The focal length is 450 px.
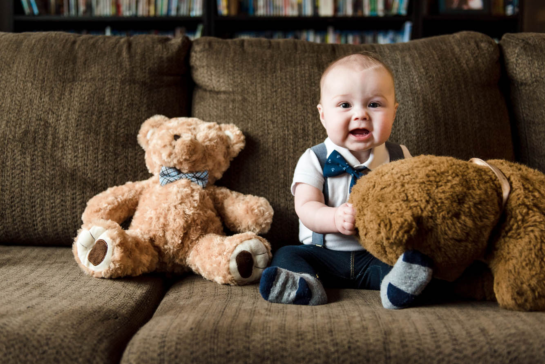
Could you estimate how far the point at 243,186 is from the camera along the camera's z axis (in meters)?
1.18

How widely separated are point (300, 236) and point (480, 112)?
598 millimetres

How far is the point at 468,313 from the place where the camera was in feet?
2.46

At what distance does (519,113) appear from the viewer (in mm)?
1282

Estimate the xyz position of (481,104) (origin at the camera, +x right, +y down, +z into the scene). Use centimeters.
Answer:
(57, -21, 123)

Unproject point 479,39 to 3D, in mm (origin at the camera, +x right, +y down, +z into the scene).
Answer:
(598, -410, 1308)

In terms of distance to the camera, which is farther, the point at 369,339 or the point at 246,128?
the point at 246,128

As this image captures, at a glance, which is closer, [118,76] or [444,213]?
[444,213]

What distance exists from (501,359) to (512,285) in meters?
0.15

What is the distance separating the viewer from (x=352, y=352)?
0.64 metres

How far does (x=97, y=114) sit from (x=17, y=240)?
39cm

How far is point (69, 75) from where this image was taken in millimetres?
1223

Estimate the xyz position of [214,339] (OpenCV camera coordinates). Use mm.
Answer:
(-84, 227, 650)

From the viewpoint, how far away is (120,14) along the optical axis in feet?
8.49

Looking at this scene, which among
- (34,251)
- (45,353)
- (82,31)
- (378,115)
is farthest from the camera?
(82,31)

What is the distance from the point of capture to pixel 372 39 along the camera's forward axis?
2698mm

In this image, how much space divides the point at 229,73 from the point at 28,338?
0.83 metres

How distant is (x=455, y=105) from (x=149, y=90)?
0.83m

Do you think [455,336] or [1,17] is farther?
[1,17]

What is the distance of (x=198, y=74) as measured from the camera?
130 centimetres

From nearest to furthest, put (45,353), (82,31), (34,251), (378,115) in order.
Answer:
(45,353), (378,115), (34,251), (82,31)

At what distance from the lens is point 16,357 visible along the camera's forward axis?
643 mm

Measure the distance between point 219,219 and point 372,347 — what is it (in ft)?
1.80
